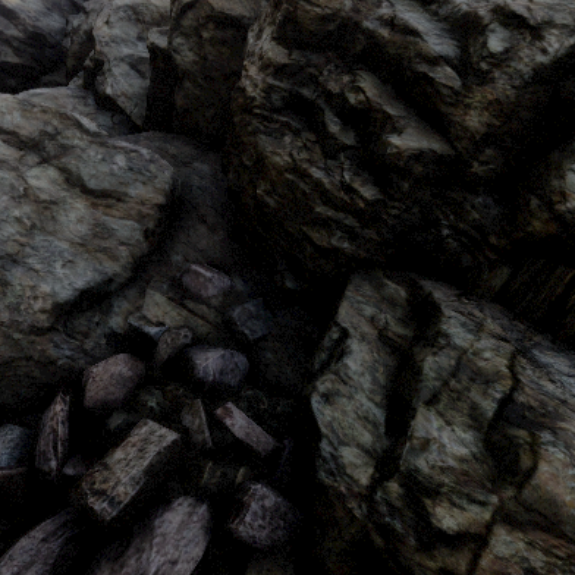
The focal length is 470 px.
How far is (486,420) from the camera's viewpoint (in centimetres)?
331

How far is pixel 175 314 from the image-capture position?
18.2 feet

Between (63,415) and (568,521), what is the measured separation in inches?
159

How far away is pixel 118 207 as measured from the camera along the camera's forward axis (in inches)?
235

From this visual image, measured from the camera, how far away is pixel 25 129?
564cm

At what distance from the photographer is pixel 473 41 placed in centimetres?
485

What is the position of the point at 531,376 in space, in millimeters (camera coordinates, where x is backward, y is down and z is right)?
(-3559, 679, 1771)

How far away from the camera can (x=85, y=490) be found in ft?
11.8

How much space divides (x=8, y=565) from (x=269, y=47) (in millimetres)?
5689

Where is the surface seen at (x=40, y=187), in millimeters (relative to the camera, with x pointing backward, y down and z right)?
(-5460, -1144, -2904)

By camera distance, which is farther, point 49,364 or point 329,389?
point 49,364

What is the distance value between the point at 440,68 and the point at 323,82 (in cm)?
123

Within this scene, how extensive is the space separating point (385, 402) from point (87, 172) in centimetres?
455

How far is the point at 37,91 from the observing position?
1012cm

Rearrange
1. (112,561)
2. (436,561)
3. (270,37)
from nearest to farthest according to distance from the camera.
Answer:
(436,561) < (112,561) < (270,37)

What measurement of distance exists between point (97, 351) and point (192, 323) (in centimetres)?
115

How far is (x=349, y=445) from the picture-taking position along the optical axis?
3.33 metres

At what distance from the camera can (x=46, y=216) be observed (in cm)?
542

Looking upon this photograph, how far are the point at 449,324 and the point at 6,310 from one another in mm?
4483

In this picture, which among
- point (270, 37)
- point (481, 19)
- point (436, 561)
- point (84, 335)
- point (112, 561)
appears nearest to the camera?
point (436, 561)

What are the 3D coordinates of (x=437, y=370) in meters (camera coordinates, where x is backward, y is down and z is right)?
(-3.57, 0.64, 1.11)

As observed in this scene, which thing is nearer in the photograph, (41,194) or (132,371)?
(132,371)

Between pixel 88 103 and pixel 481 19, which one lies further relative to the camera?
pixel 88 103
